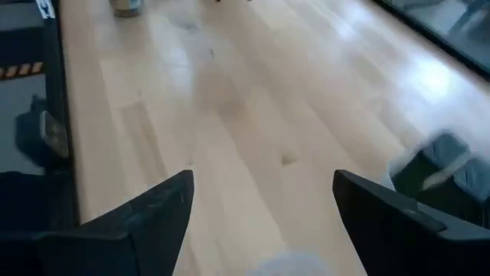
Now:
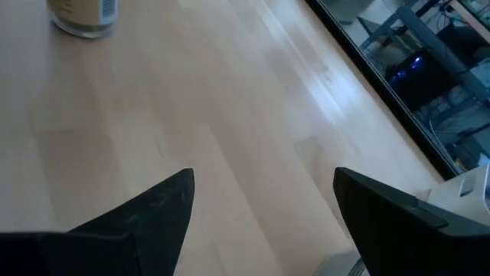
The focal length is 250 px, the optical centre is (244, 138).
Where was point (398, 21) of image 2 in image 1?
out of view
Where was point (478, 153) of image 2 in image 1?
out of view
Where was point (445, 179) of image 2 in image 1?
out of view
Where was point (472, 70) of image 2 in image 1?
out of view
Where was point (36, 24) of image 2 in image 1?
[199, 52]
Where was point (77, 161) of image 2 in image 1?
[234, 112]
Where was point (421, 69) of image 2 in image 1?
out of view
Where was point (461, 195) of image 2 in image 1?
out of view
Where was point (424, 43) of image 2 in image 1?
out of view
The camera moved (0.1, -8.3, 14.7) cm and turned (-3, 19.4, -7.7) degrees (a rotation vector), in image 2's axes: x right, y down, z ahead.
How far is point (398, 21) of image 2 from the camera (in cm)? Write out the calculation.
Match in image 1: out of view, so can't triangulate
Depth by eye ≈ 274.3 cm
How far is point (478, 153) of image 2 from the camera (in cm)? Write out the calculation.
Match in image 1: out of view, so can't triangulate
Depth by eye ≈ 229.8 cm
